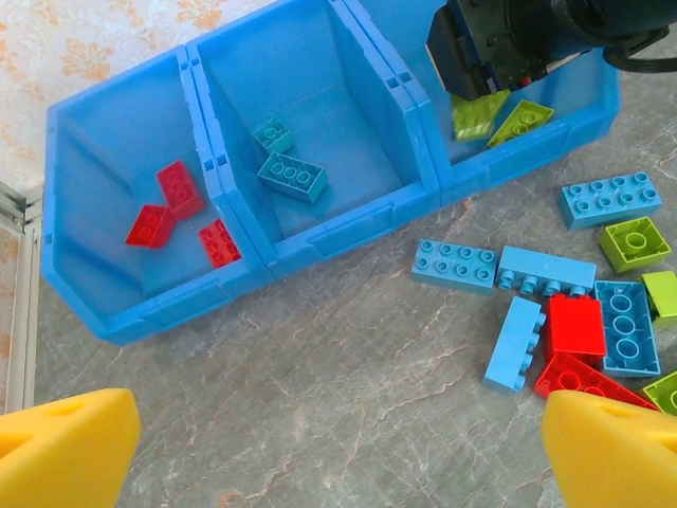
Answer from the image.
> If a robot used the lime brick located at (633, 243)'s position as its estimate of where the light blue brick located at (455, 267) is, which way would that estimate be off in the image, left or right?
right
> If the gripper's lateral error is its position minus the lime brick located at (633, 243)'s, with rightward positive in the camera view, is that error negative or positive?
negative
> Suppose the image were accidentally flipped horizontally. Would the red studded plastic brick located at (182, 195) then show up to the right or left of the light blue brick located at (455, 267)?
right
